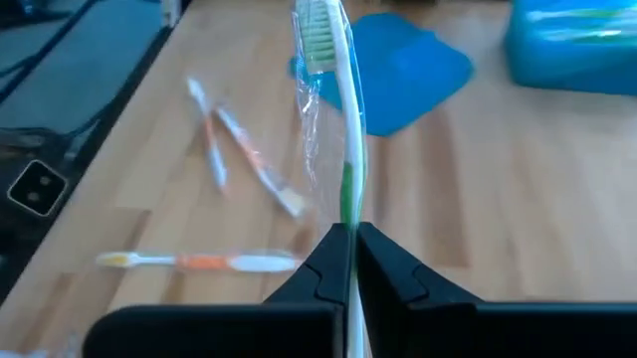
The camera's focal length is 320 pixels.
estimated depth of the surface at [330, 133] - 37.0cm
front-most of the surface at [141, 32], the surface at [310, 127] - the surface at [310, 127]
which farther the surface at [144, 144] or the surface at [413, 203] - the surface at [144, 144]
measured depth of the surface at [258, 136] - 36.9cm
